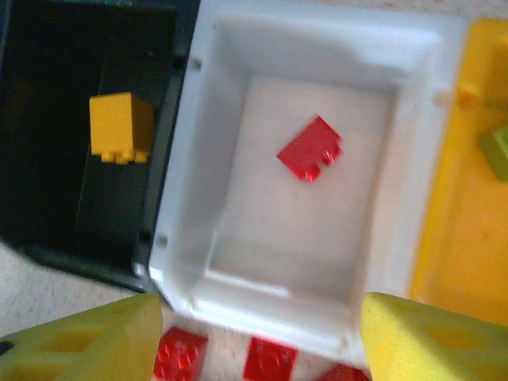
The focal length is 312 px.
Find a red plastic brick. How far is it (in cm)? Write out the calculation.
Position in the image: (310, 148)
Edge pixels: (291, 171), (334, 130)
Span in pixels = sqrt((334 - 291)^2 + (171 - 130)^2) = 59 px
Actual span ≈ 3.2 cm
Distance from the camera = focal length * actual span / span in pixels = 312 * 3.2 / 59 = 16.9 cm
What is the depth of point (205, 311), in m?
0.19
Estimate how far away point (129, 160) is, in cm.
24.2
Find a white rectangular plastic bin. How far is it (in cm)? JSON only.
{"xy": [202, 135], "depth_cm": 16.2}
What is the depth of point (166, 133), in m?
0.15
